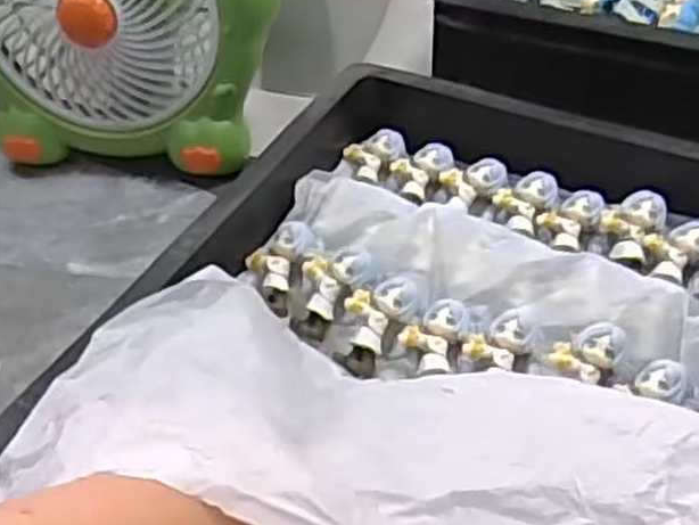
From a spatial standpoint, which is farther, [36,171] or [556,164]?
[36,171]

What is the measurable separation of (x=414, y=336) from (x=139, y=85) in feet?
1.120

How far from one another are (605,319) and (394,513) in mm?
255

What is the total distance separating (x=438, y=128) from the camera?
24.44 inches

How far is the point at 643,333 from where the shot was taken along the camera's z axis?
1.646ft

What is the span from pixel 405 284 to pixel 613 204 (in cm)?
15.1

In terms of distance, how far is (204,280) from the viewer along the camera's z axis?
18.27 inches

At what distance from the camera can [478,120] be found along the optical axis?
0.608 m

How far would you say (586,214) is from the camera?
57.7cm

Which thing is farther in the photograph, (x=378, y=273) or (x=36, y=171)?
(x=36, y=171)

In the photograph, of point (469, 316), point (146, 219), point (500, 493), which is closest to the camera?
point (500, 493)

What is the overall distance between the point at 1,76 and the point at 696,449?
55.4cm

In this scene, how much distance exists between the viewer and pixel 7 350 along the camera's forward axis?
1.852ft

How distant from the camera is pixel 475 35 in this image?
674mm

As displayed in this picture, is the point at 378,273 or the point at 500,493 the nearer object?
the point at 500,493

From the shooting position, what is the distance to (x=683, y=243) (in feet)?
1.808

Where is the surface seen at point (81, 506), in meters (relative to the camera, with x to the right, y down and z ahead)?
(-0.072, 0.066, 0.232)

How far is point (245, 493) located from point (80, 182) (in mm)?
496

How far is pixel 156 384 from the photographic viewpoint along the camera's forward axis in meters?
0.321

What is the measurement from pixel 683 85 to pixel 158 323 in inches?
16.03

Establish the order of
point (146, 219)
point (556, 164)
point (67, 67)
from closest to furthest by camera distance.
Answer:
point (556, 164) → point (146, 219) → point (67, 67)

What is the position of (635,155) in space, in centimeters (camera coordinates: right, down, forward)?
(17.8, -6.6, 57.1)

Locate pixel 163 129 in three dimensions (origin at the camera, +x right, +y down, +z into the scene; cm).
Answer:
(-14.2, -10.0, 67.1)
